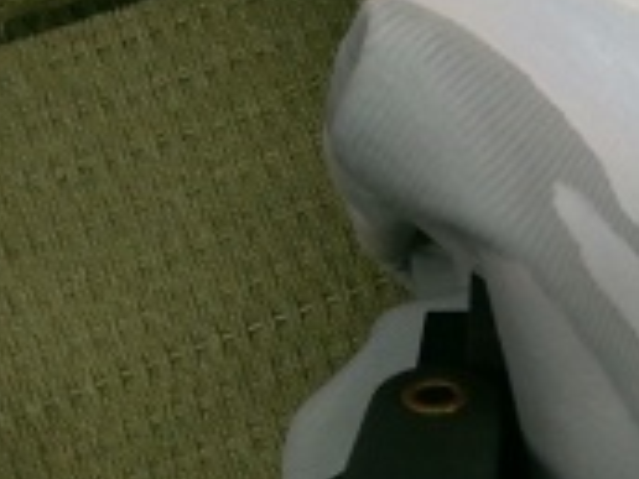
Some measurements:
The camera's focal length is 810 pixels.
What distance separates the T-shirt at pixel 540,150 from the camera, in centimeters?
It's 7.1 cm away.
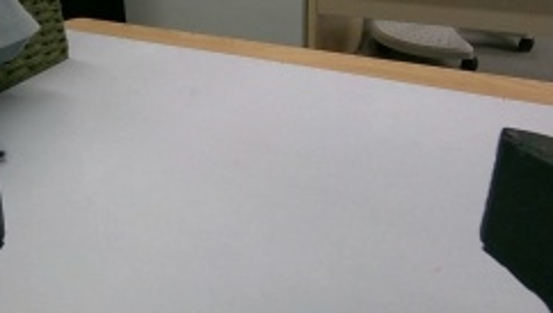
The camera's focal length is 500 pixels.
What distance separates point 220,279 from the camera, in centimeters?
It's 26.8 cm away.
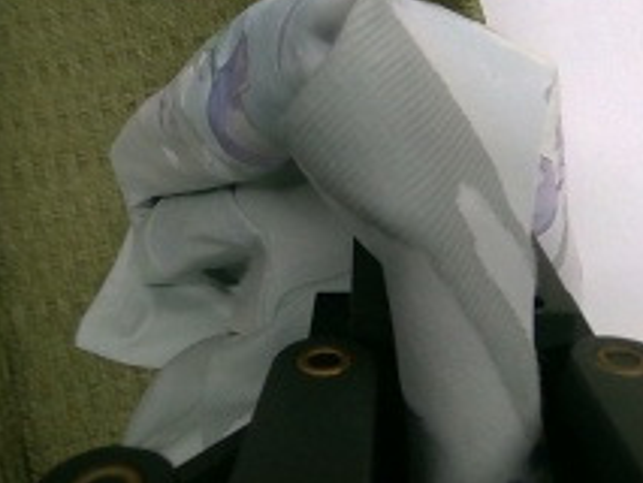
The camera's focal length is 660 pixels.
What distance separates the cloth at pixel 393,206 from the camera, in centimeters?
It's 7.2 cm away.
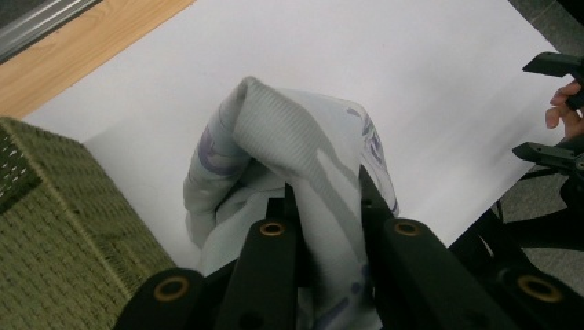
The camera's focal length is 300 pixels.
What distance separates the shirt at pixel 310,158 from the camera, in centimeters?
It's 7.2 cm away.
